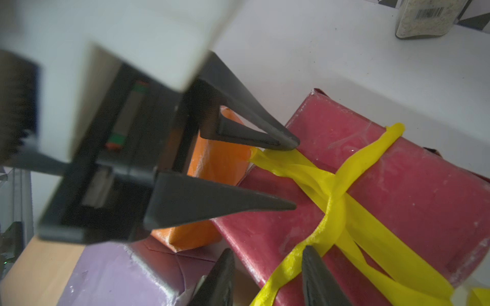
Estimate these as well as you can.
<question>In a left-right mirrored copy of this photo, which side shows the dark red gift box at column 427, row 199, right or left? Format: JSON</question>
<answer>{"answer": "left"}</answer>
<question>Would a rule saying the gripper must be to the right of the yellow ribbon at column 347, row 227, in the camera's view, be satisfied? Format: JSON</question>
<answer>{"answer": "no"}</answer>
<question>Suppose the dark red gift box at column 427, row 199 gets nudged to the right in the picture; would it end up more centred? Format: JSON</question>
<answer>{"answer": "no"}</answer>
